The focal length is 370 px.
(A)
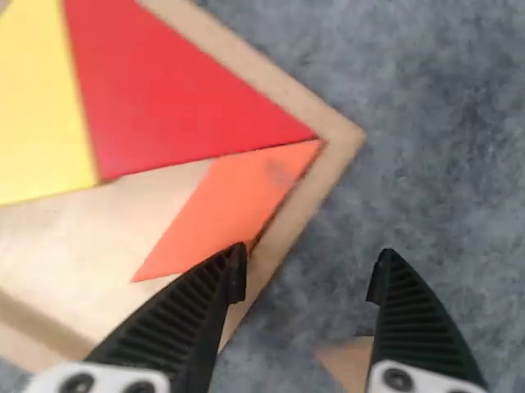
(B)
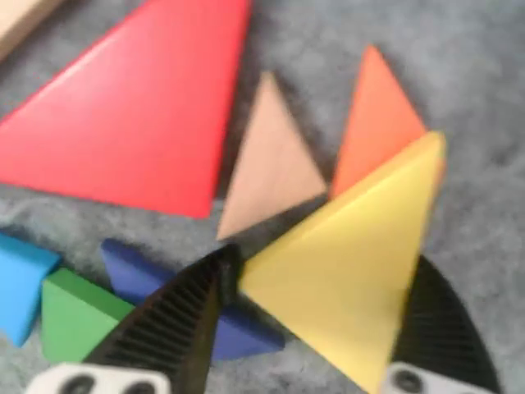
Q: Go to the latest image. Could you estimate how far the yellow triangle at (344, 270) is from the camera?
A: 99mm
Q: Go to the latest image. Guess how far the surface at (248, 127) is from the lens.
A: 99mm
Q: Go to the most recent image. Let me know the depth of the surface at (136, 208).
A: 109mm
